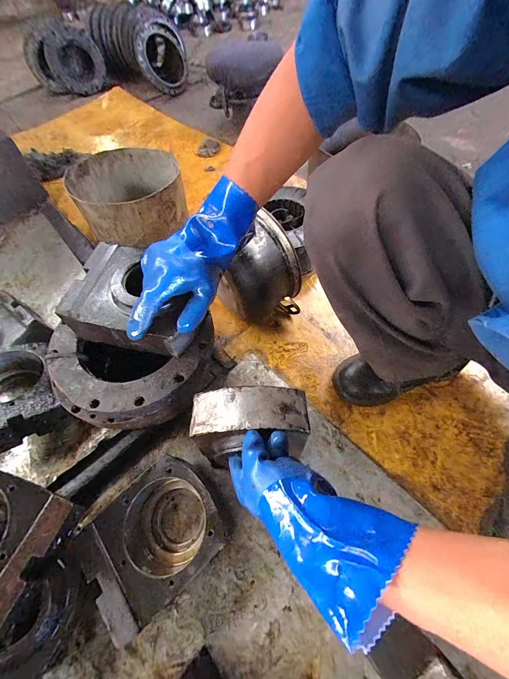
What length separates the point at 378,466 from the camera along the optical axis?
497 millimetres

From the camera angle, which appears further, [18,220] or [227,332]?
[18,220]

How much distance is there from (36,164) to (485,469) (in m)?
1.608

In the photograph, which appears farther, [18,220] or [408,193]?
[18,220]

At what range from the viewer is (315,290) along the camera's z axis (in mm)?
721

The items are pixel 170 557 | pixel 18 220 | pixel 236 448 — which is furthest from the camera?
pixel 18 220

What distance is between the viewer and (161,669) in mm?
389

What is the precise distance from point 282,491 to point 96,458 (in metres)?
0.396

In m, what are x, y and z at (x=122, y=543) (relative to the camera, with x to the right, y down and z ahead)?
(-0.193, 0.298, 0.410)

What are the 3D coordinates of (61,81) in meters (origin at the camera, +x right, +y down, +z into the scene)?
(-1.044, -1.392, 1.513)

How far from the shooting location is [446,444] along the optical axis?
1.679 ft

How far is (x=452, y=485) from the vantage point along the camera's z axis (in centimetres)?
47.8

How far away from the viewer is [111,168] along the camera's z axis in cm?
81.5

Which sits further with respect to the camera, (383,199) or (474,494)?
(474,494)

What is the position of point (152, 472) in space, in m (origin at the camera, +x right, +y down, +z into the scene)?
(-0.162, 0.210, 0.443)

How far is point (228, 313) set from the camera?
69.6cm

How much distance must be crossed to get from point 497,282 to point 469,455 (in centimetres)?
40.0

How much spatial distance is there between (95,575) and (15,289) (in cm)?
71.2

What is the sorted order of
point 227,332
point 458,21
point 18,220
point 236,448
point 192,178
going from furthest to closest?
point 192,178, point 18,220, point 227,332, point 236,448, point 458,21

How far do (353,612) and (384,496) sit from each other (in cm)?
32.3

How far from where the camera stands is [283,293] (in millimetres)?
580

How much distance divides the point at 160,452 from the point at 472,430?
0.587m

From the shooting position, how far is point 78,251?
0.813 metres
